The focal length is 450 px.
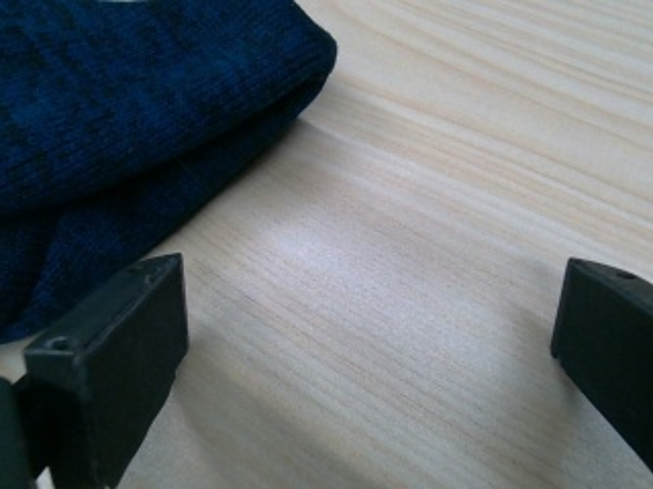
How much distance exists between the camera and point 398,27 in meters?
0.16

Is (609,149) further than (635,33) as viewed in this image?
No

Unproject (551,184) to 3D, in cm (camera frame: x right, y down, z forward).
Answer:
(6.3, -1.7, 12.5)

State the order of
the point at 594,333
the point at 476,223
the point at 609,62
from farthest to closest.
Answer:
the point at 609,62, the point at 476,223, the point at 594,333

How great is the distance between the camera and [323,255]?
114mm

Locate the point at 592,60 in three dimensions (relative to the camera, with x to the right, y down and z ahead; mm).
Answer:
(90, -62, 149)

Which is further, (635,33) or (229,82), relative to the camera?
(635,33)

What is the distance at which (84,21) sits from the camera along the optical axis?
11.2cm

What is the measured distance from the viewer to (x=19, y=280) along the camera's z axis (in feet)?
0.33

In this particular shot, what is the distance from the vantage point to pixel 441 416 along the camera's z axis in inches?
3.75

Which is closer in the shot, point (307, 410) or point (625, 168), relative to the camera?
point (307, 410)

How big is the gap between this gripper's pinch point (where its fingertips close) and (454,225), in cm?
2.9

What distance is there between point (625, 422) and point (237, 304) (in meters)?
0.08

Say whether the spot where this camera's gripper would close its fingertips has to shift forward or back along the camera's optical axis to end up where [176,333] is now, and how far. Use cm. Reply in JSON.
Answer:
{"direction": "back", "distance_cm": 3.0}

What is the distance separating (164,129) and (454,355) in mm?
86

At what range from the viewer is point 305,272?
11.2 cm

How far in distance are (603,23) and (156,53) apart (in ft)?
0.50

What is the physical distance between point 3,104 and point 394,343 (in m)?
0.10

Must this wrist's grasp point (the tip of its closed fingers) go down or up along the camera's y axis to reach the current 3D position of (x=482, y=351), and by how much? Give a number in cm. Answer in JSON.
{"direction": "down", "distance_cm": 1.8}

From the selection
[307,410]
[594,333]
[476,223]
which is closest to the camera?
[594,333]

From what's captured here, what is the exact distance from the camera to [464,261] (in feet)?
0.37

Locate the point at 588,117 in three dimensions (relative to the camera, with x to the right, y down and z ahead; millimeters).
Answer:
(81, -40, 137)

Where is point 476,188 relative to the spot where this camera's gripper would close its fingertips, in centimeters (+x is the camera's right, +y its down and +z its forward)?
(3.3, -2.2, 1.2)

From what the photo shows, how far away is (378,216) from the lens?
12.0 cm

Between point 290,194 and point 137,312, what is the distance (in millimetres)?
63

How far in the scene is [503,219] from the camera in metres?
0.12

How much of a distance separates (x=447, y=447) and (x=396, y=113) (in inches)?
3.73
